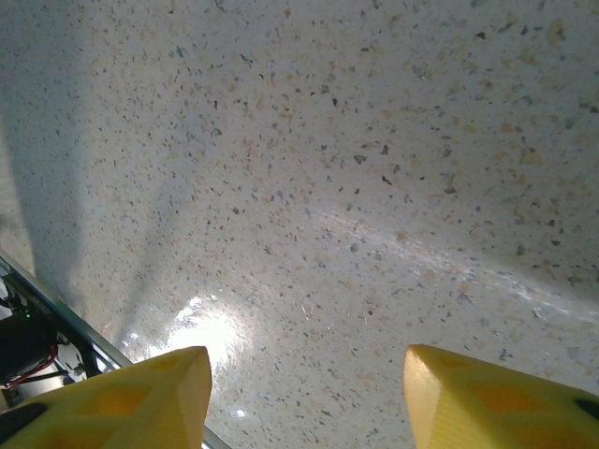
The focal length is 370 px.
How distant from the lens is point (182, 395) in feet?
0.245

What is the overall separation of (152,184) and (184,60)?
0.250 ft

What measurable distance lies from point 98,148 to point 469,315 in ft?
0.750

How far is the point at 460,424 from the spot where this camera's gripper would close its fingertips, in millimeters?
40

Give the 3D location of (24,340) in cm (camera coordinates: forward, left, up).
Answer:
(39.6, 30.2, -12.2)

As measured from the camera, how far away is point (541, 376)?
0.114 meters

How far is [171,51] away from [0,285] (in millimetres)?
509

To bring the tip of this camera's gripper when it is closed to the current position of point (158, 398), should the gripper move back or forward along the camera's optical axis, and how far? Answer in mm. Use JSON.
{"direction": "back", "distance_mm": 27}

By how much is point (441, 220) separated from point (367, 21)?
0.214ft

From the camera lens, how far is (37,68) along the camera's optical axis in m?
0.245

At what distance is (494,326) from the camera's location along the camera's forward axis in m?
0.118

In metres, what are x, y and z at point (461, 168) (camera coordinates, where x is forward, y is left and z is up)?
(0.108, -0.048, 0.018)

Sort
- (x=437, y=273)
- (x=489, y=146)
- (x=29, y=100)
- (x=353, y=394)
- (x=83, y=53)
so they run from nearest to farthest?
(x=489, y=146)
(x=437, y=273)
(x=353, y=394)
(x=83, y=53)
(x=29, y=100)

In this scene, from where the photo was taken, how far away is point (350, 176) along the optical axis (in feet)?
0.429

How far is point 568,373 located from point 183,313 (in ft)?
0.662

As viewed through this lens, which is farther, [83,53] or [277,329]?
[83,53]

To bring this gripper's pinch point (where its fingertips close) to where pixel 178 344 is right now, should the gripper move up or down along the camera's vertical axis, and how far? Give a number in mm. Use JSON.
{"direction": "down", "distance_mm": 47}

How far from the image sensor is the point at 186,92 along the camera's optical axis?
0.545 ft

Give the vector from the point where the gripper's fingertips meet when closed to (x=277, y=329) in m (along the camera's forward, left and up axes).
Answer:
(0.091, 0.013, -0.016)

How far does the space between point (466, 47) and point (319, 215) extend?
0.244ft

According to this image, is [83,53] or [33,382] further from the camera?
[33,382]

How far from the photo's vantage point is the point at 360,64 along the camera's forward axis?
0.115 metres

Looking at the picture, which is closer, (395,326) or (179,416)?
(179,416)

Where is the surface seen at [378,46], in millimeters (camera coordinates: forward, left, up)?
(110, -24, 55)

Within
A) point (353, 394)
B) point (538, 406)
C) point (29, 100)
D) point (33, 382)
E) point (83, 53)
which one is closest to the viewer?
point (538, 406)

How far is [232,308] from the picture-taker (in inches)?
7.91

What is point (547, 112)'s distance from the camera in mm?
91
